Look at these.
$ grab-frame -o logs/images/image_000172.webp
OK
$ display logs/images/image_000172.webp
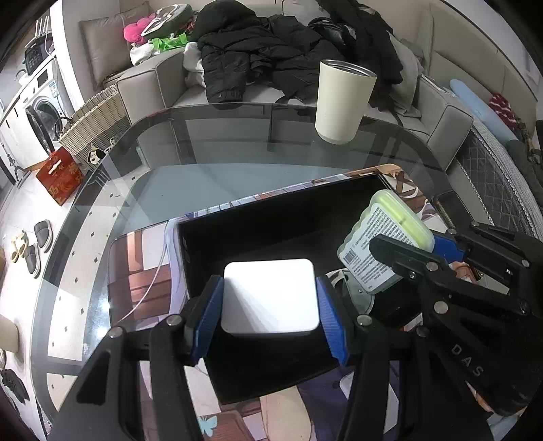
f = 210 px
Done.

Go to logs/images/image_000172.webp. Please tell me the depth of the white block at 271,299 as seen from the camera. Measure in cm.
11.2 cm.
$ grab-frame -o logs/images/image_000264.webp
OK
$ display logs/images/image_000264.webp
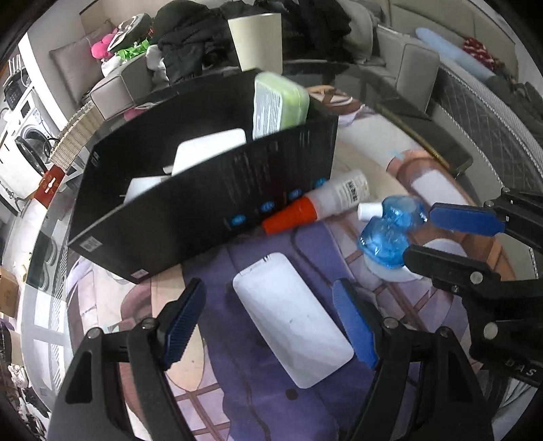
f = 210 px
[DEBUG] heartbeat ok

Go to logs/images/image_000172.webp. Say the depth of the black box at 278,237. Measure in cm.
Roughly 19.0 cm.
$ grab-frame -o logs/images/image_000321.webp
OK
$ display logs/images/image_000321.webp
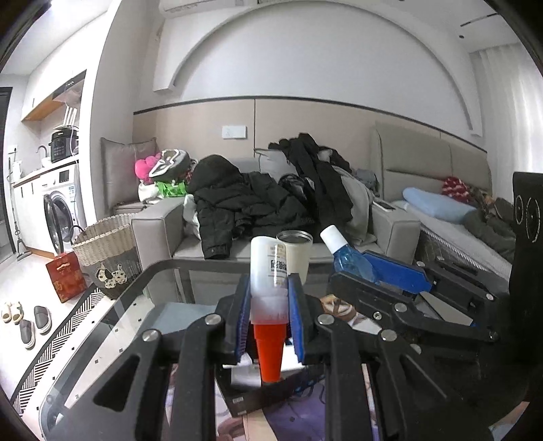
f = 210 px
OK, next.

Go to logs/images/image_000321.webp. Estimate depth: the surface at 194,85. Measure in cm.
It's about 127.7 cm away.
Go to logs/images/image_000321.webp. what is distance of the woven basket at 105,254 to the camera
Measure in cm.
That's 84.1 cm.
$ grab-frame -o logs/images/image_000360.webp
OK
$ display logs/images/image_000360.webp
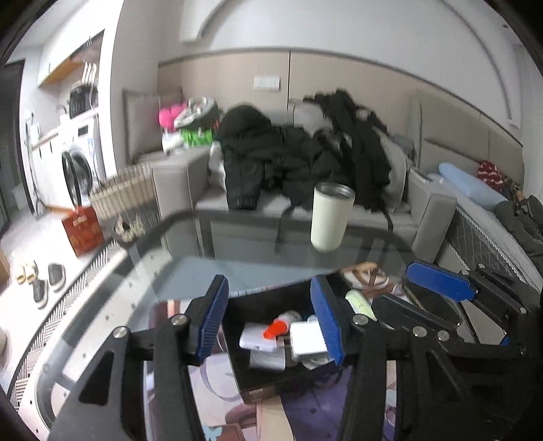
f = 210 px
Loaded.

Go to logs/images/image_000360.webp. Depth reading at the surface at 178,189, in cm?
It's about 77.7 cm away.
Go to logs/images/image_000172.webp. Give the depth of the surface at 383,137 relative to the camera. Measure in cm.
I'd estimate 35.0 cm.
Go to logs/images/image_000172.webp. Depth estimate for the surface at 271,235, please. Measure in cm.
The surface at 271,235 sits about 18.2 cm away.
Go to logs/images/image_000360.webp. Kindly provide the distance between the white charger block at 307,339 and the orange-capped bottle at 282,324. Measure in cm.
My estimate is 3.7 cm.
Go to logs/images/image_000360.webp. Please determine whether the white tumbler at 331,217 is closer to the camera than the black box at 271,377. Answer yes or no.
No
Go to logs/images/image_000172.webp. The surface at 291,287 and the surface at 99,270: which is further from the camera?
The more distant is the surface at 99,270.
